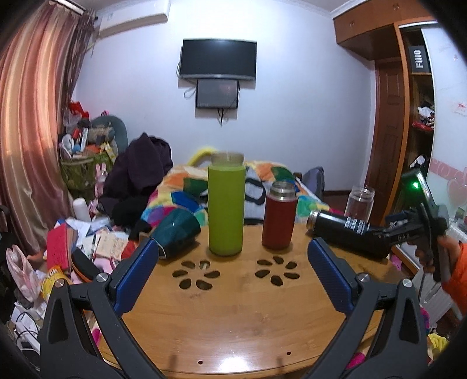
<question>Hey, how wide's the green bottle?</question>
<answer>Approximately 2.4 inches.</answer>
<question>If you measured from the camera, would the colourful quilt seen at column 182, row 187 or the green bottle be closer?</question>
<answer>The green bottle, I think.</answer>
